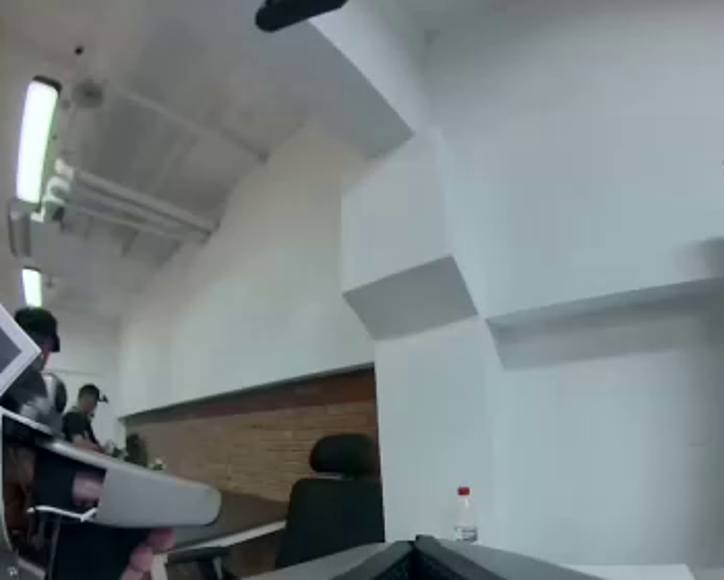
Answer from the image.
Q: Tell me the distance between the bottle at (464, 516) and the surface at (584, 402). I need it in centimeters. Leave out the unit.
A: 50.2
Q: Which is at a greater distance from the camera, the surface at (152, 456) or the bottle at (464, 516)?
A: surface at (152, 456)
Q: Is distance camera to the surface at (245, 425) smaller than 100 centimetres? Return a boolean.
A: False
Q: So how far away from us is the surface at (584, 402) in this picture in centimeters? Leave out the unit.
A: 74.3
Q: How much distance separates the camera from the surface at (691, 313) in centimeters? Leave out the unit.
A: 63.0
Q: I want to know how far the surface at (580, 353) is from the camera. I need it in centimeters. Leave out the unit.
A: 80.4
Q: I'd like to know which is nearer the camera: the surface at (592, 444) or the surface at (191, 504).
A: surface at (191, 504)
